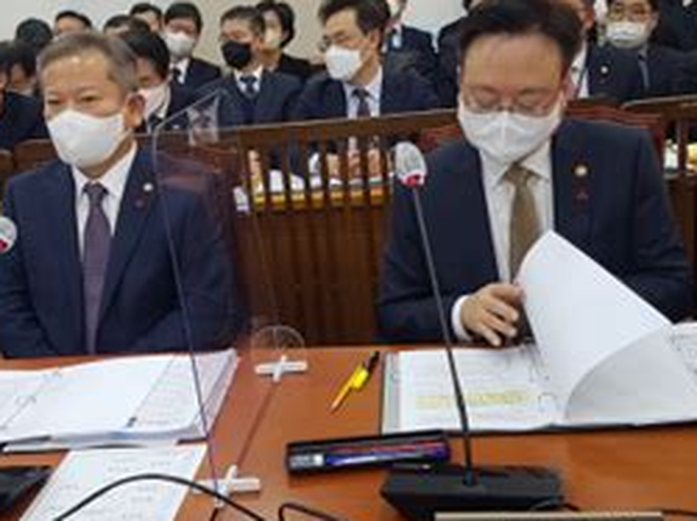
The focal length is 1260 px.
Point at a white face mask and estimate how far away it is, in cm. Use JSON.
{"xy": [508, 132], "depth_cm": 196.4}
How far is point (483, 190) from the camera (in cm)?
208.7
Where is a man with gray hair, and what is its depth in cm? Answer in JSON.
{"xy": [110, 227], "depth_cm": 222.2}
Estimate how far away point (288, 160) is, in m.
2.965
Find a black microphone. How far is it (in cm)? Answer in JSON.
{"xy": [450, 477], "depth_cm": 142.6}
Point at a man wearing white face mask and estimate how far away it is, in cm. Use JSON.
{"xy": [525, 188], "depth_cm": 208.9}
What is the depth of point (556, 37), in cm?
191.7
